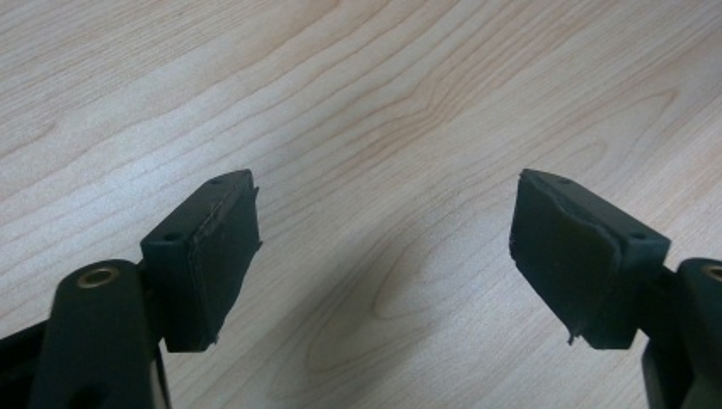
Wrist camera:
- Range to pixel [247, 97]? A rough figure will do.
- 15 cm
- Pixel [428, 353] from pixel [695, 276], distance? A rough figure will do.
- 9 cm
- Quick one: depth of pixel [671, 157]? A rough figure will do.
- 16 cm
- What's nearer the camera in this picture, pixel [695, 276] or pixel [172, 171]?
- pixel [695, 276]
